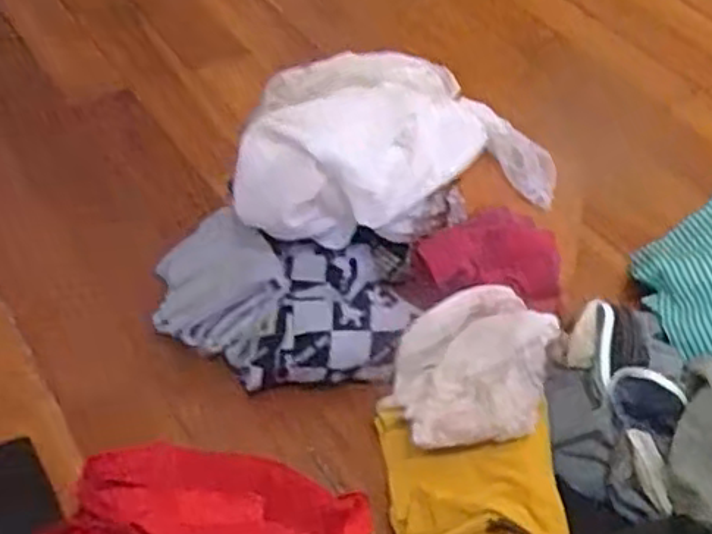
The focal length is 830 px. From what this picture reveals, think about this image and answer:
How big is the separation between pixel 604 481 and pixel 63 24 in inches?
40.39

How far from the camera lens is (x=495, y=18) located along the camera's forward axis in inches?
60.56

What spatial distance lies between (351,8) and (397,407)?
938mm

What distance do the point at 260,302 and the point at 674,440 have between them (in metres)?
0.41

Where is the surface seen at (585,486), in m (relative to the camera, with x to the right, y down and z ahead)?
(0.210, 0.201, 0.747)

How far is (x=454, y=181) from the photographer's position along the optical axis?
837mm

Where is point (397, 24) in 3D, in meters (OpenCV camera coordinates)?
(0.077, -0.456, 1.536)

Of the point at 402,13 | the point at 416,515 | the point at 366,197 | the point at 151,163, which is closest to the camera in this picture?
the point at 416,515

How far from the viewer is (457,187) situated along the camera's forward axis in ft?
2.75

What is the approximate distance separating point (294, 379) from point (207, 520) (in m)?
0.15

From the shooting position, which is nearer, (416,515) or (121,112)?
(416,515)

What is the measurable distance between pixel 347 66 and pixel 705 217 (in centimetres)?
43.4

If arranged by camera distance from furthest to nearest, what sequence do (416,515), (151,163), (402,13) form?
(402,13) > (151,163) > (416,515)

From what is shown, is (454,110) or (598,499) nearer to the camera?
(598,499)

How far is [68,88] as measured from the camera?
1.25 meters

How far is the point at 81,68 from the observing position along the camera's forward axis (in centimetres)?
129.2

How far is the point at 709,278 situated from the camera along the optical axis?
0.85m

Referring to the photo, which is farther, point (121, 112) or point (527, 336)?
point (121, 112)

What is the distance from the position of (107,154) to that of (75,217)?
0.10 meters

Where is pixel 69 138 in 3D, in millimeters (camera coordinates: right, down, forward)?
(-402, -183, 1220)

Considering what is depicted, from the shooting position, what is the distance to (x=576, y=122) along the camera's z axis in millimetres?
1221

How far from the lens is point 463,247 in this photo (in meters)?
0.86

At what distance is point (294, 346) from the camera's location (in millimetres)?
822
